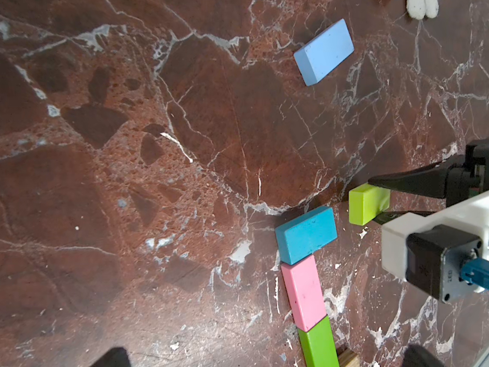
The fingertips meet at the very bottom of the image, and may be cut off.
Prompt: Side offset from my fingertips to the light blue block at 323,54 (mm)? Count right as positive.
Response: 50

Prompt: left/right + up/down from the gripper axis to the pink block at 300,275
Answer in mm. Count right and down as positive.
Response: (30, 82)

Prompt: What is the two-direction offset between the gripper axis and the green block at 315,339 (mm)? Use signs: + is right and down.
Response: (45, 142)

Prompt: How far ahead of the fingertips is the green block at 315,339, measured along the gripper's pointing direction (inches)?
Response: 4.7

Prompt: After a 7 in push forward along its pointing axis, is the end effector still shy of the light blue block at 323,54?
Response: yes

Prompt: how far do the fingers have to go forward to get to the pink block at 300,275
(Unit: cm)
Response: 13.3

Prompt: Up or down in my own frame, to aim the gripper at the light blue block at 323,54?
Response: up

